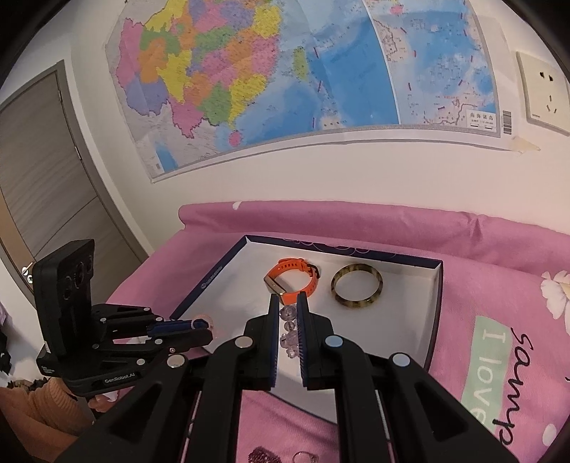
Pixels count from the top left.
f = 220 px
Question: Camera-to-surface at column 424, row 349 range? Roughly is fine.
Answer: 0.16m.

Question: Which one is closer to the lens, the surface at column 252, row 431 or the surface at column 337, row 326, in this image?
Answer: The surface at column 252, row 431.

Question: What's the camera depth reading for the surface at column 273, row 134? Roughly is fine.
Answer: 0.31m.

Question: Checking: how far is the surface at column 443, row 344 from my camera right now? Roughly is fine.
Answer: 0.15m.

